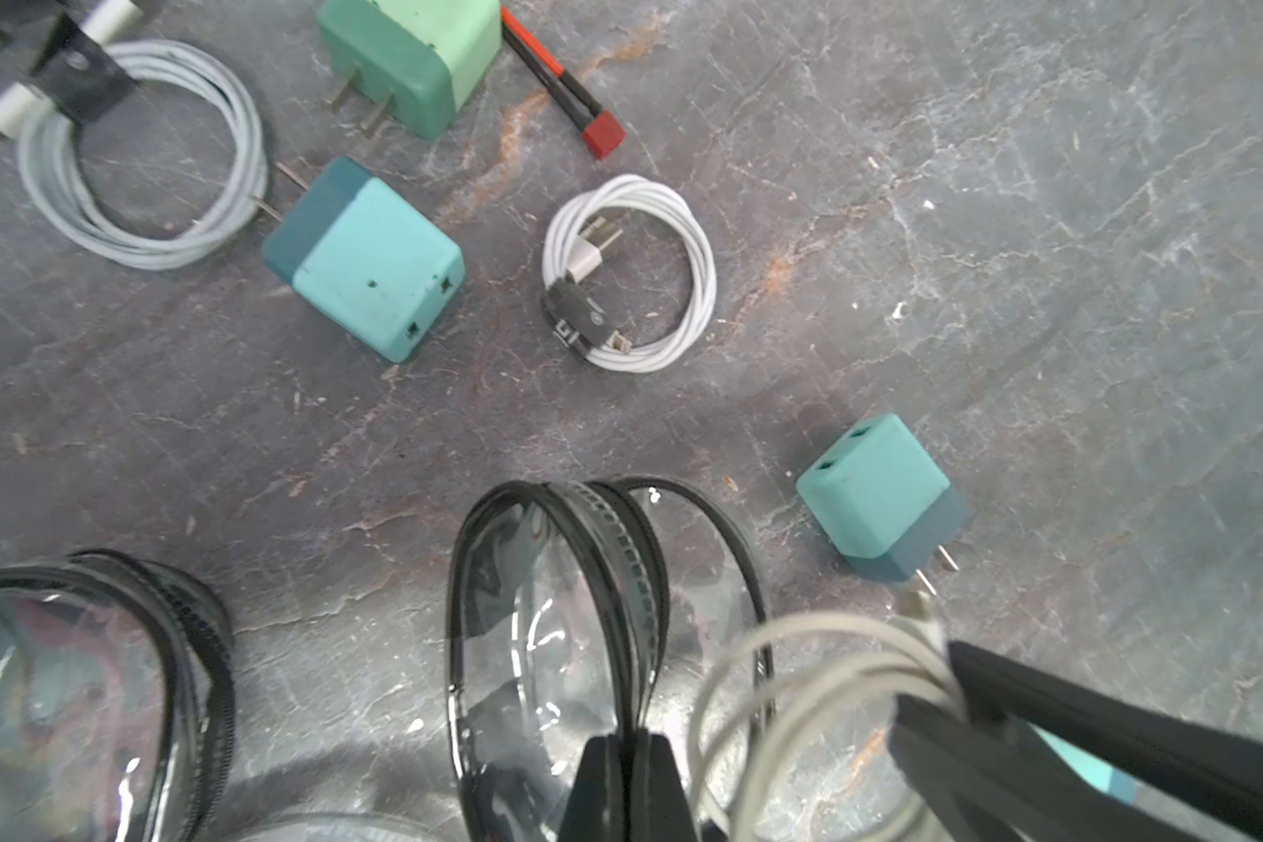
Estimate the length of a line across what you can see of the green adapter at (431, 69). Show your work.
Physical span ≈ 5.1 cm
Edges: (334, 69), (487, 69)
Apparent span = 487 - 334 = 153 px
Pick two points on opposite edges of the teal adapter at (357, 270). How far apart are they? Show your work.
Physical span ≈ 4.1 cm
Edges: (325, 313), (408, 204)
Apparent span = sqrt((408 - 325)^2 + (313 - 204)^2) = 137 px
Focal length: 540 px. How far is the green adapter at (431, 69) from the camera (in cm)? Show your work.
Distance = focal length * physical span / apparent span = 540 * 5.1 / 153 = 18.0 cm
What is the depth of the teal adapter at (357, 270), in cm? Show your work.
Distance = focal length * physical span / apparent span = 540 * 4.1 / 137 = 16.2 cm
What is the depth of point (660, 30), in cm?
21.4
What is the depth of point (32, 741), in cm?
13.6
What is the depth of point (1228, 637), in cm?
24.8
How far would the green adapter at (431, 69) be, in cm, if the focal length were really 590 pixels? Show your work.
Distance = focal length * physical span / apparent span = 590 * 5.1 / 153 = 19.7 cm
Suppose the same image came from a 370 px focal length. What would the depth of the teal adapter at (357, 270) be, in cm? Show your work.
Distance = focal length * physical span / apparent span = 370 * 4.1 / 137 = 11.1 cm
